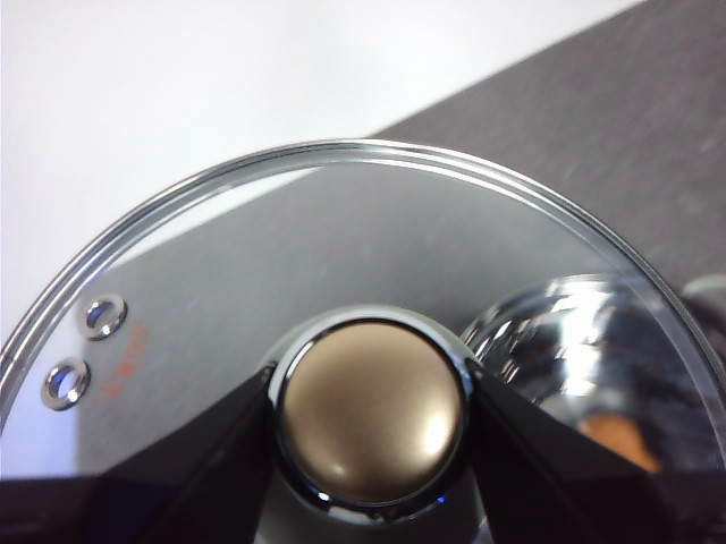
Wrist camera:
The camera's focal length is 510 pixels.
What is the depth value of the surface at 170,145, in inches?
28.6 in
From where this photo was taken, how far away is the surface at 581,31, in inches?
30.4 in
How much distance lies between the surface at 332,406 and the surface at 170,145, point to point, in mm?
712 mm
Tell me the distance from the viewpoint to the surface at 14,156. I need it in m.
0.676 m
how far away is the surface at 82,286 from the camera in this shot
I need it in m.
0.173 m
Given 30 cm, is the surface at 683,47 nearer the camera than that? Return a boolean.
False
